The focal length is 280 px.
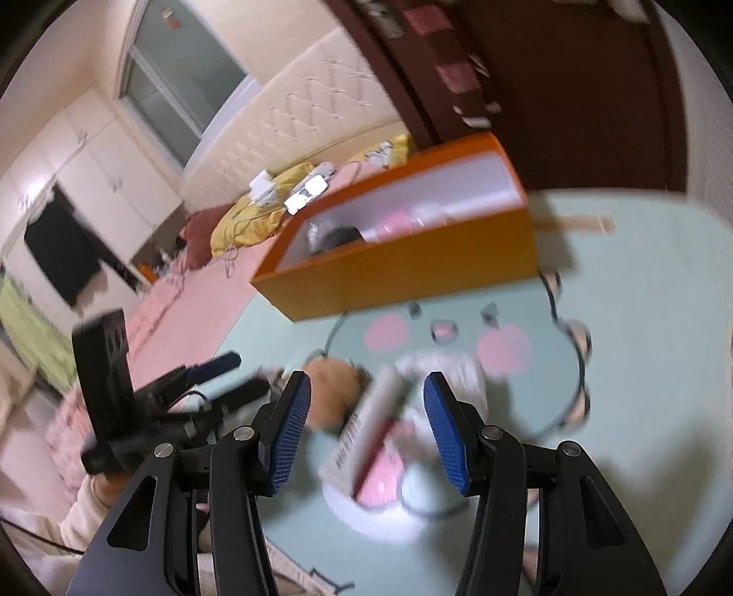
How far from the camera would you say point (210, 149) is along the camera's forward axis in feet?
3.662

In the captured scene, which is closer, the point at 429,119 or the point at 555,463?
the point at 555,463

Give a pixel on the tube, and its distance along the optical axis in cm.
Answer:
(367, 427), 15.3 cm

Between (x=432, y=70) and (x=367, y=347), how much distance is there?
2.304 feet

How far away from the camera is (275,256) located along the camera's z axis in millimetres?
287

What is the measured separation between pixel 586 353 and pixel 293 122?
104.5 cm

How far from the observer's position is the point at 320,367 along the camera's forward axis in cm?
18.8

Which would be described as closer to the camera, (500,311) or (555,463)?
(555,463)

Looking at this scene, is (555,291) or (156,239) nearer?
(555,291)

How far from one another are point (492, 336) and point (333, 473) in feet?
0.428

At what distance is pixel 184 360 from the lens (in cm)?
66.0

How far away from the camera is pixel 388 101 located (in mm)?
629

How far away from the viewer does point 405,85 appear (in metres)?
0.564

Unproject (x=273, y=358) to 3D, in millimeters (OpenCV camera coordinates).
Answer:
(-92, 52, 271)

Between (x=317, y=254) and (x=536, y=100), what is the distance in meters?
0.634

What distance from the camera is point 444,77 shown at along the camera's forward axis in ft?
1.461

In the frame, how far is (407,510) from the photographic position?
122mm

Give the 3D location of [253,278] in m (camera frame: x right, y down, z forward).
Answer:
(-0.107, -0.027, 0.256)
